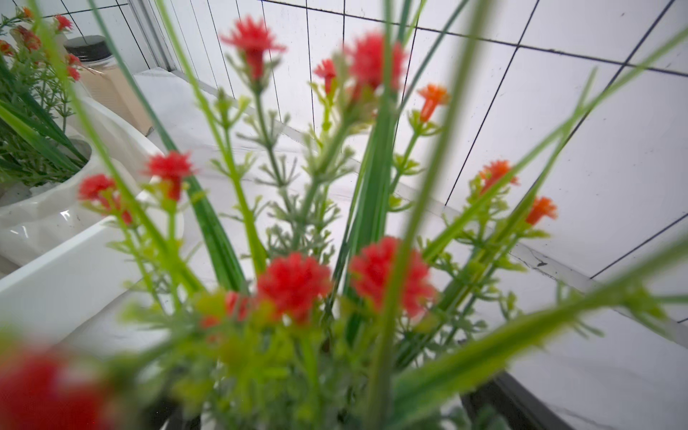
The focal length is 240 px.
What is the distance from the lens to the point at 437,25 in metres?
0.19

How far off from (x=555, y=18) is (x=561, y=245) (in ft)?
0.54

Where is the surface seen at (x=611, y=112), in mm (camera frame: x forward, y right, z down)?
(153, 177, -61)

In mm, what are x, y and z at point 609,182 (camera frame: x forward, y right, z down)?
(171, 196, -21)

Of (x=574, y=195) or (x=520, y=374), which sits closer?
(x=520, y=374)

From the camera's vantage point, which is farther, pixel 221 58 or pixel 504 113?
pixel 221 58

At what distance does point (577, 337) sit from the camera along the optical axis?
167 millimetres

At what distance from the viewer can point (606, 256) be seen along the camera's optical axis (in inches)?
7.66

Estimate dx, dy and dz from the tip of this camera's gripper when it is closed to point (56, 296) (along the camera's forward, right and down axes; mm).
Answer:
(50, -169, -4)

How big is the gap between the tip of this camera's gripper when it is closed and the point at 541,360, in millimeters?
156

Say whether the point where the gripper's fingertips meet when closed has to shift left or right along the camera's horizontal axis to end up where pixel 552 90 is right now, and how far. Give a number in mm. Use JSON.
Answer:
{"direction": "right", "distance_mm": 150}

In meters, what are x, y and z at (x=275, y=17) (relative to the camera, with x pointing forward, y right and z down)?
(0.288, -0.070, -0.221)

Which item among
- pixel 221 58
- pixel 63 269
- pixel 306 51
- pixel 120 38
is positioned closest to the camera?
pixel 63 269

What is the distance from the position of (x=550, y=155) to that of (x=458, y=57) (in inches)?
3.94

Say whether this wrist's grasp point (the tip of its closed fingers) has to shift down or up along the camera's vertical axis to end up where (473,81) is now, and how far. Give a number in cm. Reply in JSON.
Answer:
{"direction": "up", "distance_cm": 15.0}

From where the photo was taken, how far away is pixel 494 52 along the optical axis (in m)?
0.17

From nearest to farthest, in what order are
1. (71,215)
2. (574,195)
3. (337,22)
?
(71,215) → (574,195) → (337,22)

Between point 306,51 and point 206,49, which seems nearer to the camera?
point 306,51

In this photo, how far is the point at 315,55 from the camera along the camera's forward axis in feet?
0.92

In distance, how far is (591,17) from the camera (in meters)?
0.14

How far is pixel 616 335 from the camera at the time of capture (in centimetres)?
16.8

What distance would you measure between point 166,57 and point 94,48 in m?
0.33

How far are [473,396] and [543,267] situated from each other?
19.6cm

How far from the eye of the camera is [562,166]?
0.603 feet

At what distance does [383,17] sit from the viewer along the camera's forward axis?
205 mm

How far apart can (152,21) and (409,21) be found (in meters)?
0.57

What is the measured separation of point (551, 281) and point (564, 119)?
0.12 meters
